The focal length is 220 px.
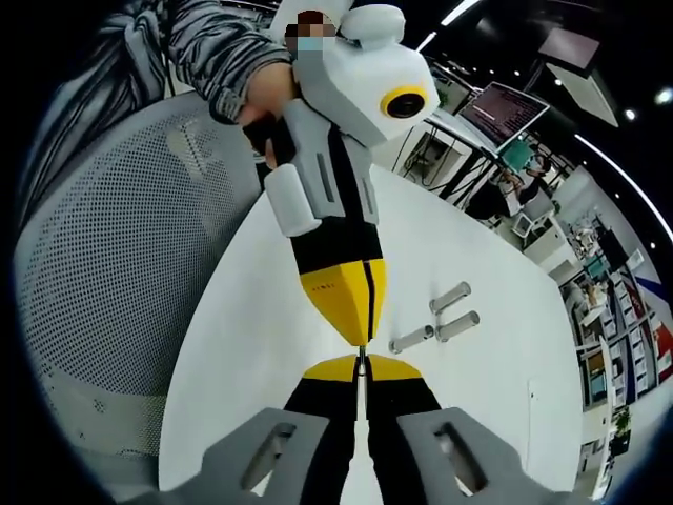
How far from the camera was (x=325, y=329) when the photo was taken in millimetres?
225

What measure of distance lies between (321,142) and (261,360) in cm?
18.6

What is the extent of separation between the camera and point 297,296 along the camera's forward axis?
0.769 ft

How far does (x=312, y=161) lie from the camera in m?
0.095

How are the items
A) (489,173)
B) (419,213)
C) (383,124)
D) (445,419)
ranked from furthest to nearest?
(489,173) → (419,213) → (383,124) → (445,419)

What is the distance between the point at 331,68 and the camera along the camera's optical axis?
75 millimetres

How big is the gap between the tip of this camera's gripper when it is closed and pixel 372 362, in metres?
0.027

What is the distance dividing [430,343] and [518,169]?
1798 millimetres

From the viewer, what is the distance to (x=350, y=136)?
5.22 inches

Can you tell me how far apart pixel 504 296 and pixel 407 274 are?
28.7 centimetres

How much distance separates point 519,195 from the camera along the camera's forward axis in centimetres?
174.7

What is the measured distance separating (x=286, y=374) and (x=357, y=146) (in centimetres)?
20.0

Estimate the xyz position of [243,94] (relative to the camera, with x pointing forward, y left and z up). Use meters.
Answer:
(0.102, 0.068, 0.105)

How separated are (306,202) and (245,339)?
16.0cm

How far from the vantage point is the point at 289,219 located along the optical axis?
92 mm

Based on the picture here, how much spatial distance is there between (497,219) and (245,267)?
2.721 metres

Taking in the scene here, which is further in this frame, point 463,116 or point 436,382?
point 463,116

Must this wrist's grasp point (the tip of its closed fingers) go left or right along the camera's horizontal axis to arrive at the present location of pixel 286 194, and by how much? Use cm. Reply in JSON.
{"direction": "left", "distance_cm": 3.1}

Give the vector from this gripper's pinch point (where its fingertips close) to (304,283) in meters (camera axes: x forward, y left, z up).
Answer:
(-0.023, 0.025, 0.050)

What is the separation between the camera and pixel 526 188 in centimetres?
167.9

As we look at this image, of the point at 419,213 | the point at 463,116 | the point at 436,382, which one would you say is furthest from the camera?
the point at 463,116

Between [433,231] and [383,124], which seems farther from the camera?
[433,231]

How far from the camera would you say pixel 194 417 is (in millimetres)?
120

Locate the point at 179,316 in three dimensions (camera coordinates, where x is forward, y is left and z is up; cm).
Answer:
(18.6, 18.7, -6.4)

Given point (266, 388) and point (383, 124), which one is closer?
point (383, 124)

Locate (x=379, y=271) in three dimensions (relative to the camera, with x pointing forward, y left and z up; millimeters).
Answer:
(127, -17, -8)

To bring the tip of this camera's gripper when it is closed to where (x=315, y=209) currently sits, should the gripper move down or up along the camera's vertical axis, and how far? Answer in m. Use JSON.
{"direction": "up", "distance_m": 0.082}
